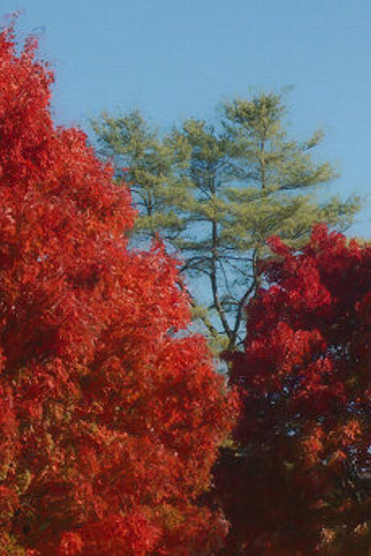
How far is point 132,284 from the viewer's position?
20.3 metres

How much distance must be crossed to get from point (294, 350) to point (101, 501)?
32.1ft

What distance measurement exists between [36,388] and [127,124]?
37.4 meters

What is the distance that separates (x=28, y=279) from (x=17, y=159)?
2.04m

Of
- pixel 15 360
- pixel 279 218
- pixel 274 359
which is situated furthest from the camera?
pixel 279 218

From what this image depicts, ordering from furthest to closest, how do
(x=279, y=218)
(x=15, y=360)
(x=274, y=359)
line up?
(x=279, y=218) > (x=274, y=359) > (x=15, y=360)

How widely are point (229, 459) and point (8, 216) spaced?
12765mm

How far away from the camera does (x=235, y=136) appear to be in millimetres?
55859

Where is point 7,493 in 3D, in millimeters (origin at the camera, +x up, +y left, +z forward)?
(-2756, 2283, 17984)

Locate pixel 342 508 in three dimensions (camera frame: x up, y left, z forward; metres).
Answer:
(-4.59, -3.14, 28.01)

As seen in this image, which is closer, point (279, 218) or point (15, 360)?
point (15, 360)

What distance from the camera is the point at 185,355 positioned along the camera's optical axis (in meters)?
21.3

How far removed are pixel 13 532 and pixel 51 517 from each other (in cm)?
56

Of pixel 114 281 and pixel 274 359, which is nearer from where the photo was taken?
pixel 114 281

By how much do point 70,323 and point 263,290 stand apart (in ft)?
40.7

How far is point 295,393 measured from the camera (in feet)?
93.4

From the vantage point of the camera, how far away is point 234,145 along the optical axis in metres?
55.6

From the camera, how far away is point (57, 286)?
18531mm

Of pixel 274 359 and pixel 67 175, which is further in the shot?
pixel 274 359

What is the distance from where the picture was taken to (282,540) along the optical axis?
94.9 feet

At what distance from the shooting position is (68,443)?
63.0 feet

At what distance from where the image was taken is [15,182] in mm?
19901

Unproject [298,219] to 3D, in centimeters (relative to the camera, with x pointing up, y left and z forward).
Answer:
(226, -438, 5357)
